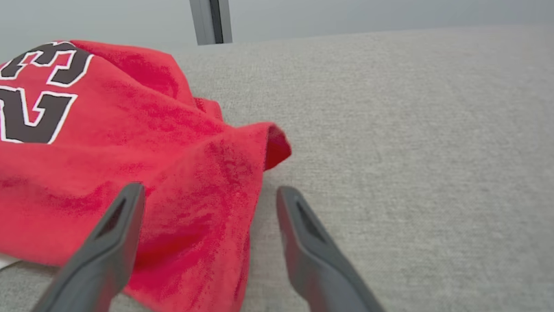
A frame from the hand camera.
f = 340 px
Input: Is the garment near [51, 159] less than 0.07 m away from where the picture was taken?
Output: No
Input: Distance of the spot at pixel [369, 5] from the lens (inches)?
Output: 25.1 in
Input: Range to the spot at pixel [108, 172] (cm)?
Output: 15.7 cm
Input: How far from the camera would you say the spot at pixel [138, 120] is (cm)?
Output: 18.4 cm
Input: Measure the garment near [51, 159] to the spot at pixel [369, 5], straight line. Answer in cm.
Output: 61.2 cm
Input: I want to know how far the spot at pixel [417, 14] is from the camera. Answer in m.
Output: 0.645 m
